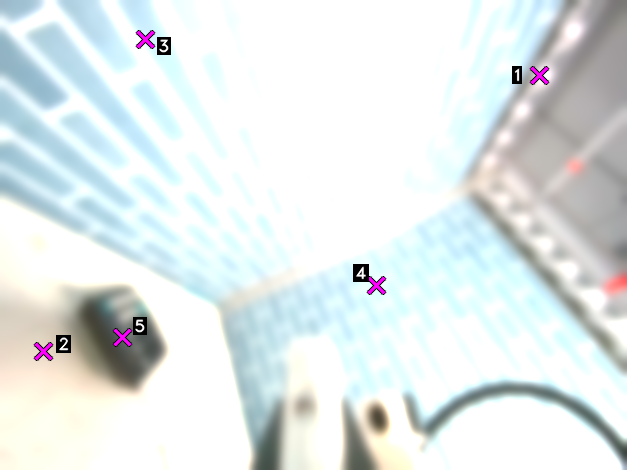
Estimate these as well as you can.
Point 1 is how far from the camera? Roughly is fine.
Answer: Close to 58 centimeters.
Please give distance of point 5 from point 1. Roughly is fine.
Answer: That's roughly 87 centimeters.
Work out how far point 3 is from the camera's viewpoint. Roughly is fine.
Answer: It's 28 centimeters away.
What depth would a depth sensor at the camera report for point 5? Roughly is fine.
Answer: Maybe 33 centimeters.
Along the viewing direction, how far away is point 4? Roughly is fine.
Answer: Roughly 75 centimeters from the viewpoint.
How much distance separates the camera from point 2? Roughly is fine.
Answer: It's about 26 centimeters away.
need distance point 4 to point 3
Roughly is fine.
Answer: Roughly 67 centimeters.
